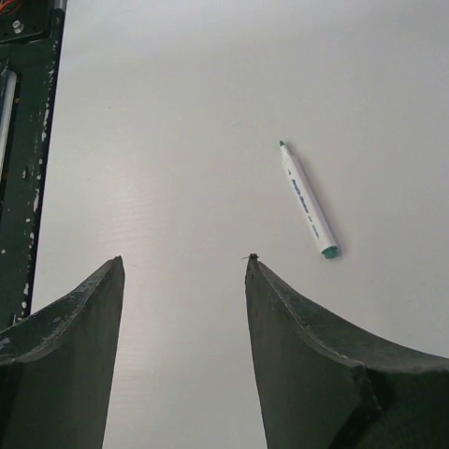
(1) To extend this photo's scene beyond the gripper, continuing away from the white pen at 308,203, should I add canvas on the left or right edge?
Solution: Left.
(2) If the small green cap at 332,252 were pushed a little toward the right edge of the frame, would it get farther from the centre?
Solution: Yes.
